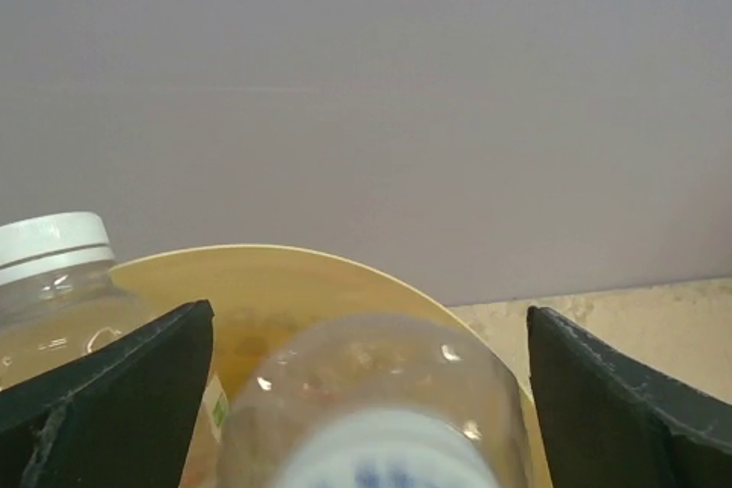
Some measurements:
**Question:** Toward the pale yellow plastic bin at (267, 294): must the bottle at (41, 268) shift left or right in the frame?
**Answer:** Right

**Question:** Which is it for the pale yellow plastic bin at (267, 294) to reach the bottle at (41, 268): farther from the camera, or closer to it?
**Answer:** Closer

